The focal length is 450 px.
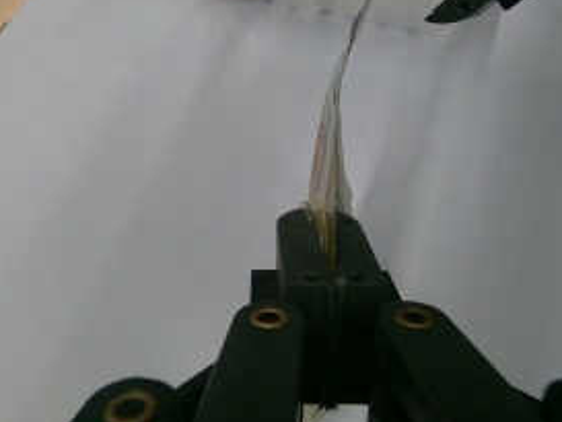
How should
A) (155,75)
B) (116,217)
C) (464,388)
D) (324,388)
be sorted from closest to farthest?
(464,388) → (324,388) → (116,217) → (155,75)

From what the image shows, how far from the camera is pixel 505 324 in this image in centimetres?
25.7

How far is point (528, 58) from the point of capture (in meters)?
0.334

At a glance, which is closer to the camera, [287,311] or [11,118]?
[287,311]

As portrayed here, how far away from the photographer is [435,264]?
0.899 ft

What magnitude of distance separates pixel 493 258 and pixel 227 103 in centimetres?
21.0

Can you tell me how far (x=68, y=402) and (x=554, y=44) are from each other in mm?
412

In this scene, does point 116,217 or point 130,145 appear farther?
point 130,145

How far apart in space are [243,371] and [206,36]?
1.148ft

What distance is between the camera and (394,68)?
339 mm

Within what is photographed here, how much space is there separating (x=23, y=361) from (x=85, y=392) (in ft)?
0.152

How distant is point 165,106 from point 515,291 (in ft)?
0.884

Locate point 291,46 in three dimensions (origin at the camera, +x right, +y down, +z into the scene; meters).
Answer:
(0.008, -0.130, 0.355)

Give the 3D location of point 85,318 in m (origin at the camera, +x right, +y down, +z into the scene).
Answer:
(-0.123, 0.067, 0.276)

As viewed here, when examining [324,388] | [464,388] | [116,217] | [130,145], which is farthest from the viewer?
[130,145]

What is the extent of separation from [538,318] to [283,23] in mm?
280

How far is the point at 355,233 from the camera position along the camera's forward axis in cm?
11.3

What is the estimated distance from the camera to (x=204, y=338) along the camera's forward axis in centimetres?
26.5

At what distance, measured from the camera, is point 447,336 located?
7.1 cm

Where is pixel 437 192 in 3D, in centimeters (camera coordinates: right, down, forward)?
(10.2, -1.2, 29.4)

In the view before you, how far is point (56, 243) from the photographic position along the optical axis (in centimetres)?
29.8

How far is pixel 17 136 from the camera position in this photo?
0.338m

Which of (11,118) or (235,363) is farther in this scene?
(11,118)
